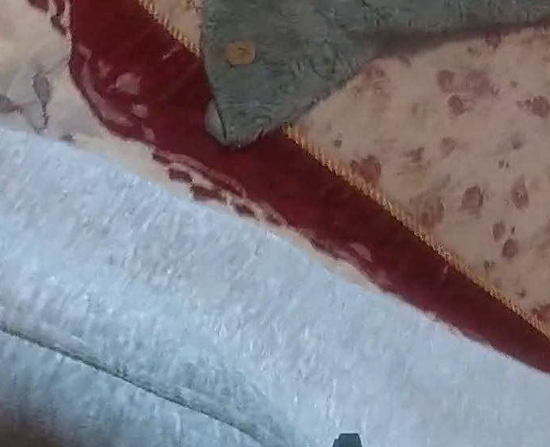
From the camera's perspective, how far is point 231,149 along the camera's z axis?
451mm

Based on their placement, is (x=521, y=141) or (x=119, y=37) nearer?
(x=119, y=37)

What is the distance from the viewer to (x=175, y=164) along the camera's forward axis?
1.352 feet

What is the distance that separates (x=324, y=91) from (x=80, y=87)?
22.2 cm

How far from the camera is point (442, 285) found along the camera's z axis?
0.470m

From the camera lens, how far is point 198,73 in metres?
0.451

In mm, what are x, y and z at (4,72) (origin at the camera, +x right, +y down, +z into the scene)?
(-196, -120, 312)

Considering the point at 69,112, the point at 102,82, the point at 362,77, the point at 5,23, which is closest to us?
the point at 5,23

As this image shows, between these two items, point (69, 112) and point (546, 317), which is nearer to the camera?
point (69, 112)

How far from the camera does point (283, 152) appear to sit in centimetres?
46.3

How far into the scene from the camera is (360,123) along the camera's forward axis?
1.563ft

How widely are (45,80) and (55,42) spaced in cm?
4.0

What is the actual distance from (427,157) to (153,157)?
26.4cm

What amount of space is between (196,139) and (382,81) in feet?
0.639

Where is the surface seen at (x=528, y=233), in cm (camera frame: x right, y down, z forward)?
(27.3, 0.2, 48.4)

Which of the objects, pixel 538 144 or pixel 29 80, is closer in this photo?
pixel 29 80

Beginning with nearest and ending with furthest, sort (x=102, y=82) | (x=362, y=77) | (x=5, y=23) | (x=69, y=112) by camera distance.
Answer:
(x=5, y=23)
(x=69, y=112)
(x=102, y=82)
(x=362, y=77)

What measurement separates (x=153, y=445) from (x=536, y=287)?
1.683 feet

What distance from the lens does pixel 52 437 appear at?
75 millimetres

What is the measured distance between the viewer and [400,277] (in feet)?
1.509

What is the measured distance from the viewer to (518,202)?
48.4 cm

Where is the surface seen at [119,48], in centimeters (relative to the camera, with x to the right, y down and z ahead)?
(-14.6, -17.1, 43.1)

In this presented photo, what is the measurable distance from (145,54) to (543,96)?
16.57 inches
